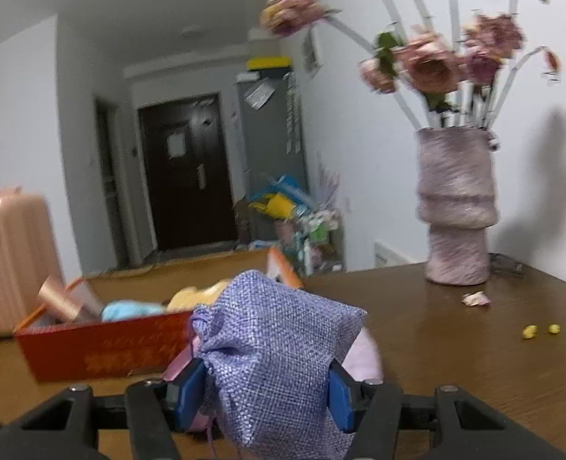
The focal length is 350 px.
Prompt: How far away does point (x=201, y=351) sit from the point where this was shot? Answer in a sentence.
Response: Its depth is about 4.8 inches.

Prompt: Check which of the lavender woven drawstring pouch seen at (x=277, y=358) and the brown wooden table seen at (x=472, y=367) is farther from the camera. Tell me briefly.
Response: the brown wooden table

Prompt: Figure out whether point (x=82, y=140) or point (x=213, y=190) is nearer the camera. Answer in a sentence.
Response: That would be point (x=82, y=140).

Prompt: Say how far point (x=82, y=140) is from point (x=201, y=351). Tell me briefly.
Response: About 132.6 inches.

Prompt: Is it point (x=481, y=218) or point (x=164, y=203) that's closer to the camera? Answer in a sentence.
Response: Point (x=481, y=218) is nearer.

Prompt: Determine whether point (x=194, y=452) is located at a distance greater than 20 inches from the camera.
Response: No

